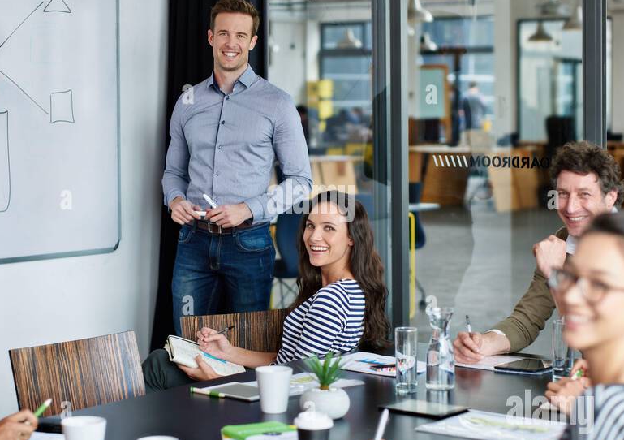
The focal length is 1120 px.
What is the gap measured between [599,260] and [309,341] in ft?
5.68

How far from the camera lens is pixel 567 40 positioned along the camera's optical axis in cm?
1466

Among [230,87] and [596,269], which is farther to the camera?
[230,87]

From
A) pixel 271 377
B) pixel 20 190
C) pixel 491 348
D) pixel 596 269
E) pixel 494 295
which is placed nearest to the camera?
pixel 596 269

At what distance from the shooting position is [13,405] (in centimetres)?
464

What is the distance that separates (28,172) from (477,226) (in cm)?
239

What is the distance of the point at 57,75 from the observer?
4654 millimetres

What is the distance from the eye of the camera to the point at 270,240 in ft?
15.2

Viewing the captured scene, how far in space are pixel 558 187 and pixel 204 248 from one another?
68.6 inches

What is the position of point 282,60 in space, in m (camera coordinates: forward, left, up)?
(5.51, 0.14, 0.79)

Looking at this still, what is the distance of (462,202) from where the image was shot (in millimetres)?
5745

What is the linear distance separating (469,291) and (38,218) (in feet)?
7.92

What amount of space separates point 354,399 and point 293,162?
6.73ft

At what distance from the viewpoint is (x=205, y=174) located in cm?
465

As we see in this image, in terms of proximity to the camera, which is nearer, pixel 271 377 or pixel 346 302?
pixel 271 377

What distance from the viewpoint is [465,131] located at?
5791mm

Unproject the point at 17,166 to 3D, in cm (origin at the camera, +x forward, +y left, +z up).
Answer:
(448, 118, 21)

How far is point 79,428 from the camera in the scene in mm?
2066

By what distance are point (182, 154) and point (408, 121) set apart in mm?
1057

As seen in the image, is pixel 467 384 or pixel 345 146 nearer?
pixel 467 384

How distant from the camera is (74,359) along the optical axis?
3093 millimetres

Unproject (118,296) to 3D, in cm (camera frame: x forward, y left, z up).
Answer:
(508, 88, -35)

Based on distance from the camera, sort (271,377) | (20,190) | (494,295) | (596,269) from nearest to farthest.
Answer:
1. (596,269)
2. (271,377)
3. (20,190)
4. (494,295)
